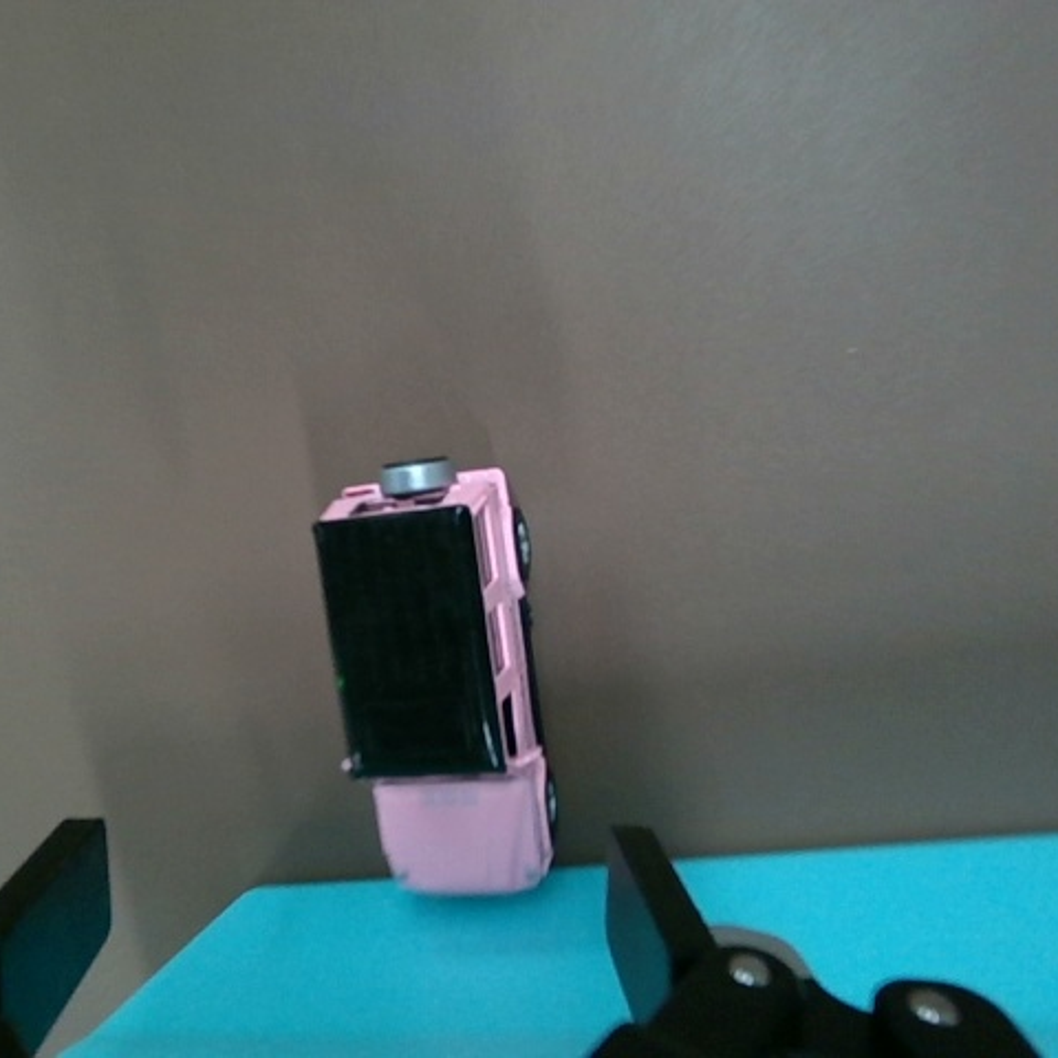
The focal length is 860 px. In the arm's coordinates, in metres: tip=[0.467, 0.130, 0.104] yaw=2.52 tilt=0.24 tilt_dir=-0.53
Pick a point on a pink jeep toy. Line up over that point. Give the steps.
Pink jeep toy: pixel (435, 686)
Where the gripper would land: (431, 734)
Gap right in the image ≈ 0.001 m
Gap up in the image ≈ 0.013 m
Image right, in the arm's axes = (cos(yaw), sin(yaw)) = (cos(2.52), sin(2.52)) = (-0.813, 0.582)
Image up, in the arm's axes = (-sin(yaw), cos(yaw)) = (-0.582, -0.813)
Move = gap right × image right + gap up × image up = 0.001 × (-0.813, 0.582) + 0.013 × (-0.582, -0.813) = (-0.008, -0.010) m
Target = tip + move = (0.467, 0.130) + (-0.008, -0.010) = (0.459, 0.120) m
Length of the move = √((-0.008)² + (-0.010)²) = 0.013 m
Lined up before moving (within 0.02 m)? 0.013 < 0.02, so yes
